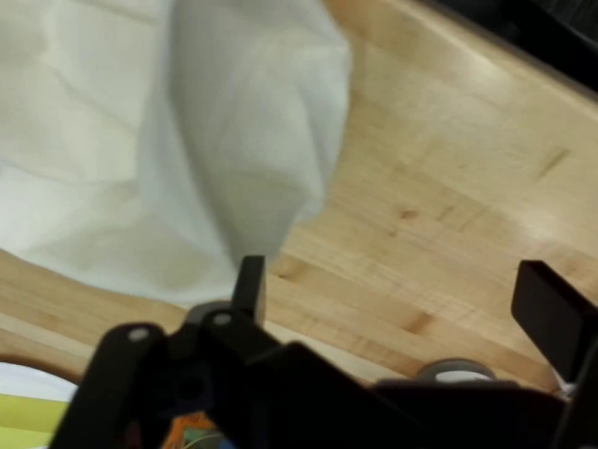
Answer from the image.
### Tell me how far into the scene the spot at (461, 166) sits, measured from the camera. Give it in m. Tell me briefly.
Looks like 0.274 m.

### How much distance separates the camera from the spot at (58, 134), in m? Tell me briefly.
About 0.267 m from the camera.

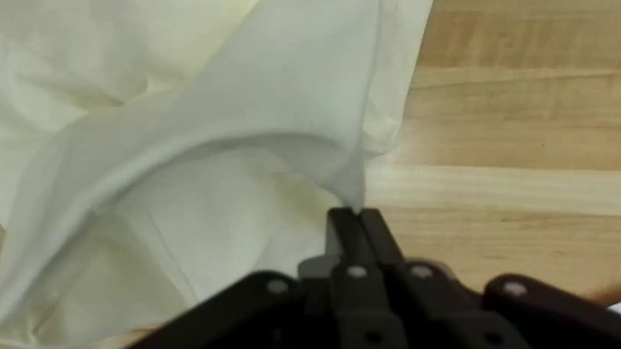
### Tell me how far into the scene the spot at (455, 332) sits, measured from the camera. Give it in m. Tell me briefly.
Looks like 0.100 m.

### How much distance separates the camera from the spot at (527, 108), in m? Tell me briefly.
About 0.278 m from the camera.

